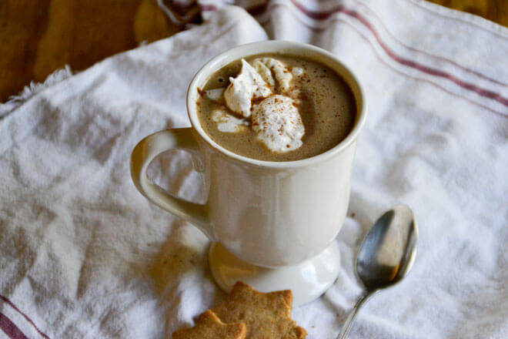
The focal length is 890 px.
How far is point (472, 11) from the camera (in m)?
0.611
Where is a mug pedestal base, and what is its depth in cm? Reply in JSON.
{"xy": [279, 276], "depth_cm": 47.6}
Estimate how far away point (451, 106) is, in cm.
55.7
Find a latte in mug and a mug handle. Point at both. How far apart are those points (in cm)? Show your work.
Latte in mug: at (276, 107), depth ~ 41.9 cm
Mug handle: at (156, 190), depth ~ 44.8 cm
Gap in the image plane ~ 7.1 cm
Depth gap = 44.8 - 41.9 = 2.9 cm
Distance = sqrt(gap in the image plane**2 + depth gap**2) = sqrt(7.1**2 + 2.9**2) = 7.7 cm
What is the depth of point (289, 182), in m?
0.404
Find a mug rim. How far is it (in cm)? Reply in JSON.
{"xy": [274, 49], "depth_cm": 45.2}
